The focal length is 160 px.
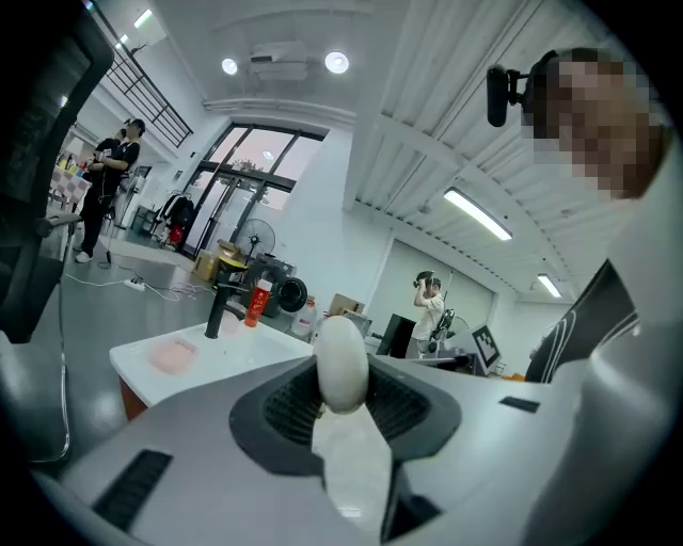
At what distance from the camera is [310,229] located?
10.259ft

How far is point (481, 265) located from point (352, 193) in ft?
12.037

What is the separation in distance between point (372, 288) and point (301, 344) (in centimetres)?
253.7

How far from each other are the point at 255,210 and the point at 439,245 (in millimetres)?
4353

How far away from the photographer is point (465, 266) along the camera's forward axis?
11.049 feet

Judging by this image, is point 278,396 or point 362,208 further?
point 362,208

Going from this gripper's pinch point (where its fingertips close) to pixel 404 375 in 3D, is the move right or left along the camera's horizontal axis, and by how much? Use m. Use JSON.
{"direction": "right", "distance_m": 0.025}

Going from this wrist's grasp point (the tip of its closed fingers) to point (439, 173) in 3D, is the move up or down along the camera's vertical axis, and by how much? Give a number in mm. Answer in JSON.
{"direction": "up", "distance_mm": 1362}

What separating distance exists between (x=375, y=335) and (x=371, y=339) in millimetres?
112

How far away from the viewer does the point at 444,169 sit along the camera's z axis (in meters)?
1.562

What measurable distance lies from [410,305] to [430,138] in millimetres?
2974

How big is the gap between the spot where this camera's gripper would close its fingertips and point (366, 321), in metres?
2.506

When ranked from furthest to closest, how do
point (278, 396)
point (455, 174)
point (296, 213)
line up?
point (296, 213)
point (455, 174)
point (278, 396)

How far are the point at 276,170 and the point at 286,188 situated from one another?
25.19 inches

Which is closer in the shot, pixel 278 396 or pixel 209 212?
pixel 278 396

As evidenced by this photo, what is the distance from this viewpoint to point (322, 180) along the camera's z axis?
3.188m

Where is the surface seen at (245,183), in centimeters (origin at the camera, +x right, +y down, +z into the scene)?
(-237.6, -230.4, 339.0)

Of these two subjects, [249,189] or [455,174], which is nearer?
[455,174]

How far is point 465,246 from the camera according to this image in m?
2.983

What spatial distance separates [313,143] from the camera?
3.538 m

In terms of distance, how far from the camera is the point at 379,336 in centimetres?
311.0

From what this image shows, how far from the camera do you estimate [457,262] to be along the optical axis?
3351mm

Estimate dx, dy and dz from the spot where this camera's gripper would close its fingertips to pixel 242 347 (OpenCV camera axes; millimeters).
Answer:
(-343, 197, 366)

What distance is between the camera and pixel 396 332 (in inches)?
96.02

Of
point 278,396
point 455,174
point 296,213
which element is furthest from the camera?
point 296,213

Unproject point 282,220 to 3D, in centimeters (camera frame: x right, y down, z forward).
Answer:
(-118.6, -112.5, 309.0)

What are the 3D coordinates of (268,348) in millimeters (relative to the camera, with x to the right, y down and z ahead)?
(-279, 287, 562)
